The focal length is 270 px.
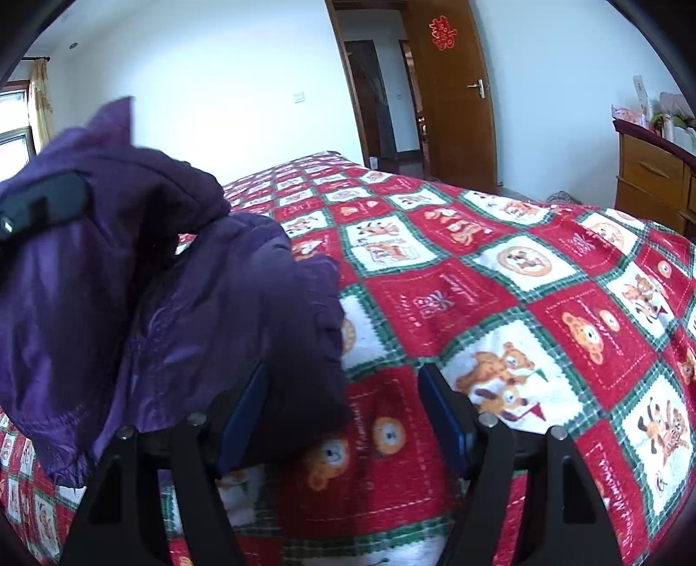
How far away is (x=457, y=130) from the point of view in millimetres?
1832

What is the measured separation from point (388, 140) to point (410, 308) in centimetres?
413.5

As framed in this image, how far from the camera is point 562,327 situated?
13.2 centimetres

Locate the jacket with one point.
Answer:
(174,304)

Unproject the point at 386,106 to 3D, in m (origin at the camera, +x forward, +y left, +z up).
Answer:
(3.168, -0.707, 2.857)

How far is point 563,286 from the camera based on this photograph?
0.517 ft

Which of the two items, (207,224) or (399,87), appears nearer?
(207,224)

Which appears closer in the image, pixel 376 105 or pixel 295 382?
pixel 295 382

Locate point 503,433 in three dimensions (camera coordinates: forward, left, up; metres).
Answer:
(0.062, -0.050, -0.041)

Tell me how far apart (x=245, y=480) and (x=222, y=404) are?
9.3cm

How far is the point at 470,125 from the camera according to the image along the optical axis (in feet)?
5.394

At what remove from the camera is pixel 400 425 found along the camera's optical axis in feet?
0.454

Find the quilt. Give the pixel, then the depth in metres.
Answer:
(500,283), 0.185 metres

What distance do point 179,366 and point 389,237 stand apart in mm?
272

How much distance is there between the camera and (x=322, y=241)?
1.153 feet

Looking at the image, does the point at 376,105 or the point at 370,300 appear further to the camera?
the point at 376,105

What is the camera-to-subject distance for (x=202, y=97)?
151.0cm

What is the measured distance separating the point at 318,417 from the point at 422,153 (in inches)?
180.65

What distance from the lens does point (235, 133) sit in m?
1.794
